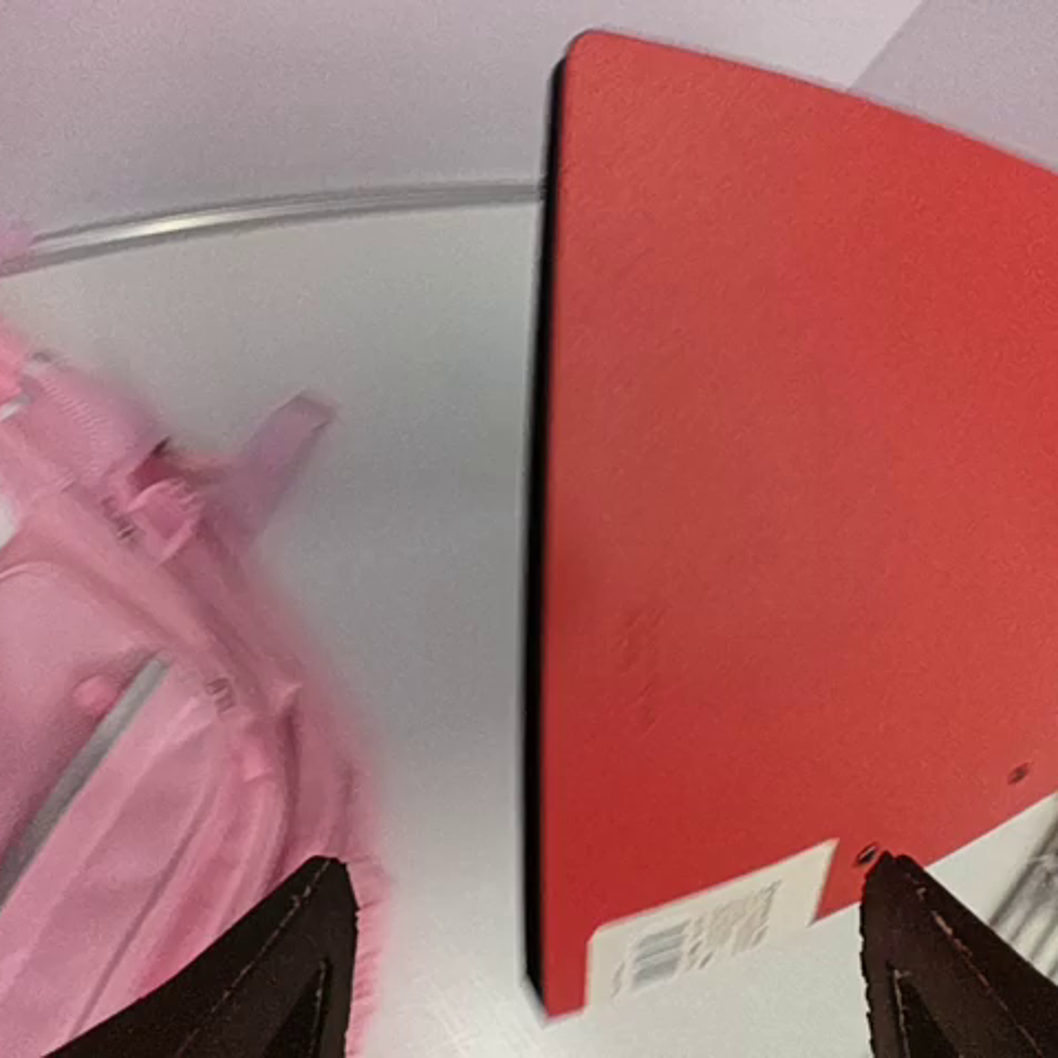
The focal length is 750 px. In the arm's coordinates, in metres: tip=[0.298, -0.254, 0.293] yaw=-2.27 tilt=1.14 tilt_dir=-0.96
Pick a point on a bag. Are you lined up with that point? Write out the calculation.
Bag: at (144, 759)
Going straight down, the gripper lands at: (325, 937)
Gap right in the picture ≈ -0.091 m
Gap up in the picture ≈ 0.051 m
Picture right, in the arm's axes = (cos(yaw), sin(yaw)) = (cos(-2.27), sin(-2.27)) = (-0.644, -0.765)
Picture up, in the arm's axes = (-sin(yaw), cos(yaw)) = (0.765, -0.644)
Move = gap right × picture right + gap up × picture up = -0.091 × (-0.644, -0.765) + 0.051 × (0.765, -0.644) = (0.098, 0.037) m
New position = tip + move = (0.298, -0.254) + (0.098, 0.037) = (0.396, -0.217) m
Length of the move = √(0.098² + 0.037²) = 0.105 m
Lined up (within 0.02 m)? 0.105 ≥ 0.02, so no
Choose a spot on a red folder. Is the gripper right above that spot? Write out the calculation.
Red folder: at (873, 384)
Going straight down, the gripper lands at: (325, 937)
Gap right in the picture ≈ 0.049 m
Gap up in the picture ≈ 0.101 m
Picture right, in the arm's axes = (cos(yaw), sin(yaw)) = (cos(-2.27), sin(-2.27)) = (-0.644, -0.765)
Picture up, in the arm's axes = (-sin(yaw), cos(yaw)) = (0.765, -0.644)
Move = gap right × picture right + gap up × picture up = 0.049 × (-0.644, -0.765) + 0.101 × (0.765, -0.644) = (0.046, -0.103) m
New position = tip + move = (0.298, -0.254) + (0.046, -0.103) = (0.344, -0.357) m
Length of the move = √(0.046² + (-0.103)²) = 0.113 m
Lined up (within 0.02 m)? 0.113 ≥ 0.02, so no
